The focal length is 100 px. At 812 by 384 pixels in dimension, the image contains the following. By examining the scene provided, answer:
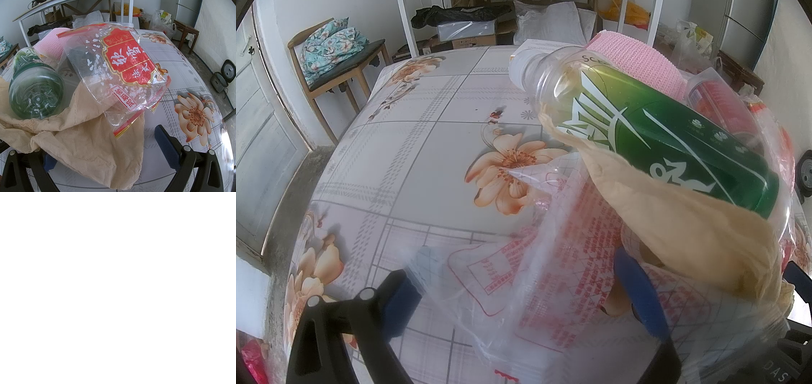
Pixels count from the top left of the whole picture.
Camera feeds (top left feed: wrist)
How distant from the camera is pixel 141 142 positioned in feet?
0.34

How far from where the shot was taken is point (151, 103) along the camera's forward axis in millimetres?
115

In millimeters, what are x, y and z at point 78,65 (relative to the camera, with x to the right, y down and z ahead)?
(-40, -32, 98)

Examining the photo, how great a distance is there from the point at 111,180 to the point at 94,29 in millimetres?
174

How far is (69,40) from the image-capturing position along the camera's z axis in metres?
0.10

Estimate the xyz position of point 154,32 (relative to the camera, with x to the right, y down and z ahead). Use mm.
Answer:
(155, -261, 349)

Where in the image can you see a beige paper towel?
(85, 144)

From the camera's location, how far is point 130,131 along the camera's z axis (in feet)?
0.36

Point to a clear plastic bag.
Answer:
(126, 66)

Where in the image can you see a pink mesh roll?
(52, 43)

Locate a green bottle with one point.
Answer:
[35,91]

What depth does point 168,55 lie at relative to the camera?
23.3cm

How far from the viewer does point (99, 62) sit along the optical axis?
102 mm

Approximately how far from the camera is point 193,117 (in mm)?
132

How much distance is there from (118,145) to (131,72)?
0.08m

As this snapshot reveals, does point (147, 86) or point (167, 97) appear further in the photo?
point (167, 97)

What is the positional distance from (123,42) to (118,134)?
4.01 inches

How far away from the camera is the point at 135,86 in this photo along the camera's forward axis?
11.4 cm

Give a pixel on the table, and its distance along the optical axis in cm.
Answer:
(185,74), 19.2 cm

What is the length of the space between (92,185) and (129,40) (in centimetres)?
17.5

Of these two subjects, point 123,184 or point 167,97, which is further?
point 167,97

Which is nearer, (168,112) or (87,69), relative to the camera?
(87,69)
